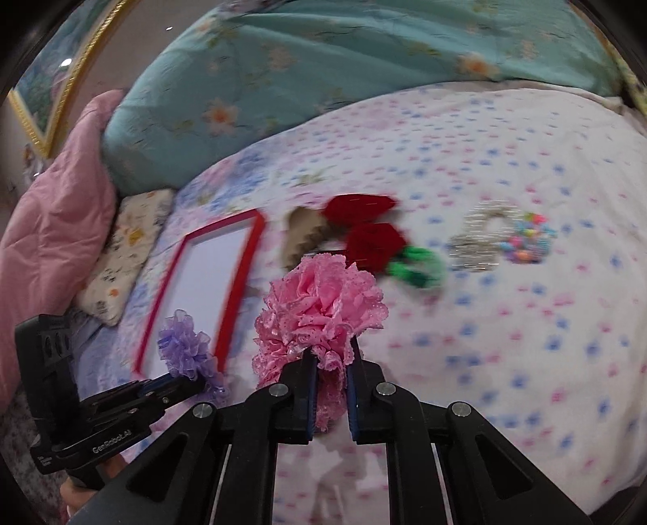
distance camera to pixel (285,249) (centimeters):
29.4
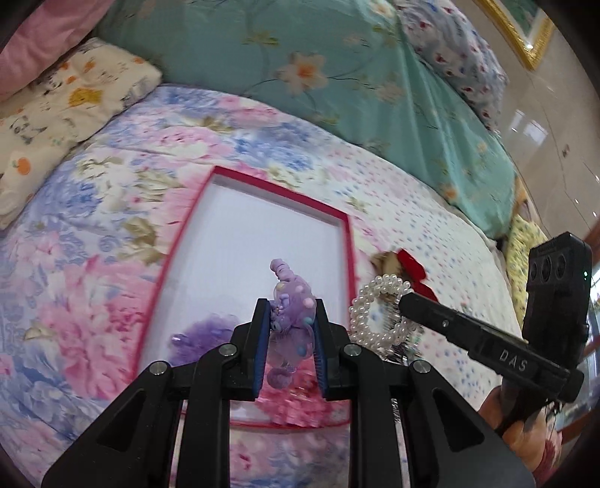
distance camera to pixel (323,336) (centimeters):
9.0
